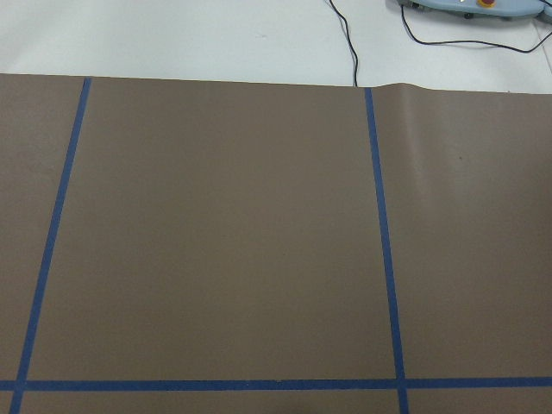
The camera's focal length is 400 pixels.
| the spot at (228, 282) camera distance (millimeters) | 464 |
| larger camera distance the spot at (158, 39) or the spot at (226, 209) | spot at (158, 39) |
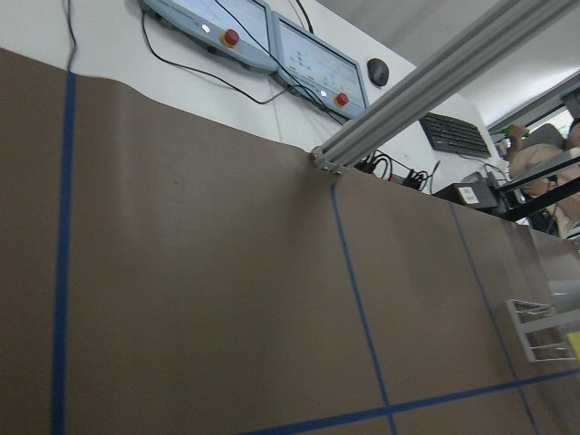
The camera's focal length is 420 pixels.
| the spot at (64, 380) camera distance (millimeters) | 350 |
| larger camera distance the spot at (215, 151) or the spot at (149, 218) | spot at (215, 151) |
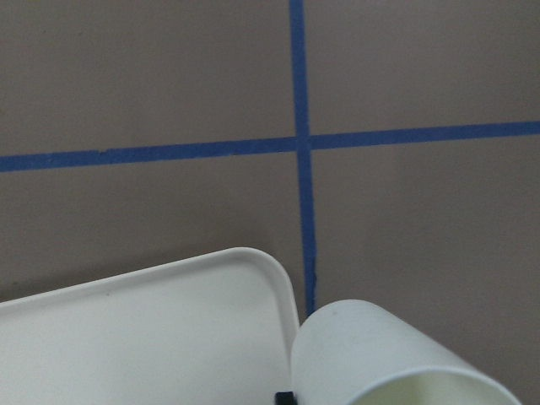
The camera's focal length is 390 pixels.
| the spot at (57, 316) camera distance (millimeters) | 250 |
